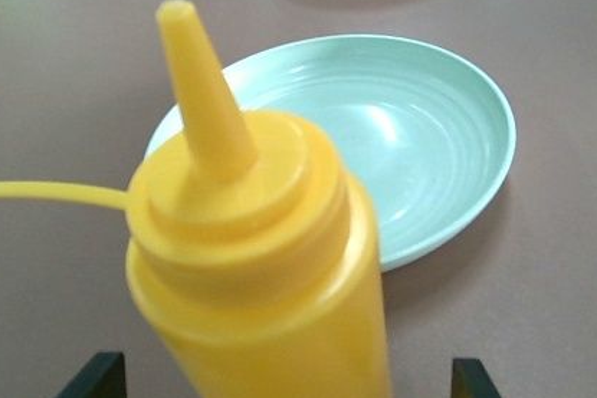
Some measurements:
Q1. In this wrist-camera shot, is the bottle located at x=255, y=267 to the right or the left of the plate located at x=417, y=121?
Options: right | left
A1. left

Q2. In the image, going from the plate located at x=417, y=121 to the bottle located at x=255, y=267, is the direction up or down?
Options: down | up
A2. down

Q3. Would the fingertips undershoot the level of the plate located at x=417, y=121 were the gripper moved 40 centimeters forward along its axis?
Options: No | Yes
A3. No

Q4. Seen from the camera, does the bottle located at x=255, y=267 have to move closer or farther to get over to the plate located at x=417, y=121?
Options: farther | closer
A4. farther

